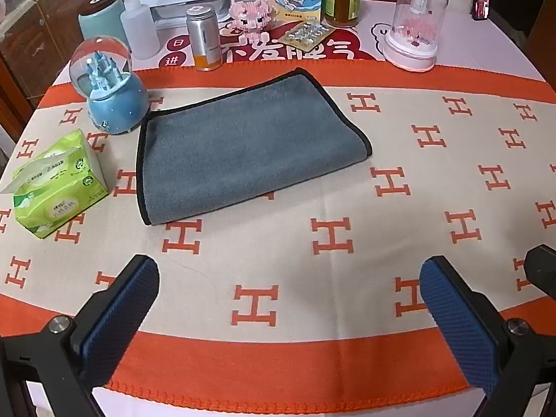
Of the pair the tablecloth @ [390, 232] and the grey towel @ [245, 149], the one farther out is the grey towel.
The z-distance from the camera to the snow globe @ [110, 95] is 39.6 cm.
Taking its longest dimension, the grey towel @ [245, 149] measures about 29.9 cm.
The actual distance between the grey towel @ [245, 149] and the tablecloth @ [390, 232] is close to 21.2 cm.
